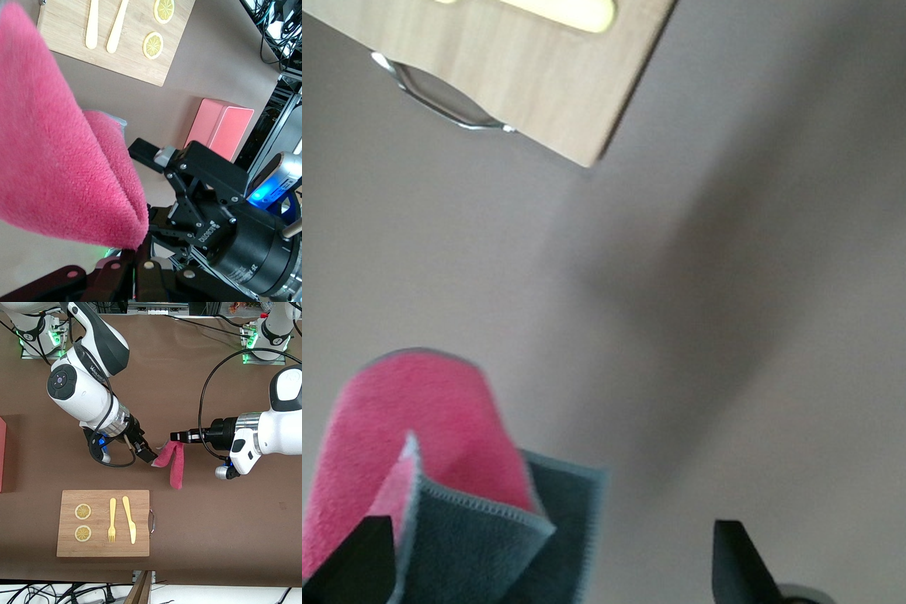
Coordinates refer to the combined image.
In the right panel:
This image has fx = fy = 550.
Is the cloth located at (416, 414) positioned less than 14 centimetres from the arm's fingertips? Yes
